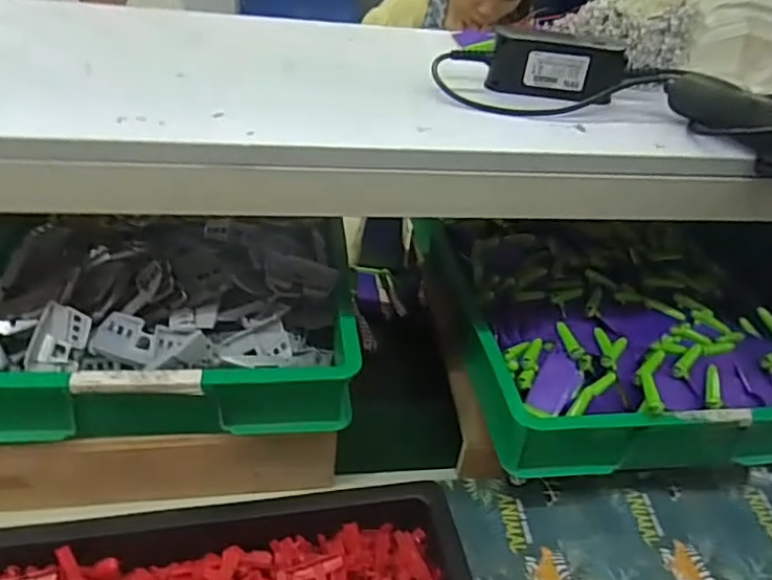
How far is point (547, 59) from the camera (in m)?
0.569
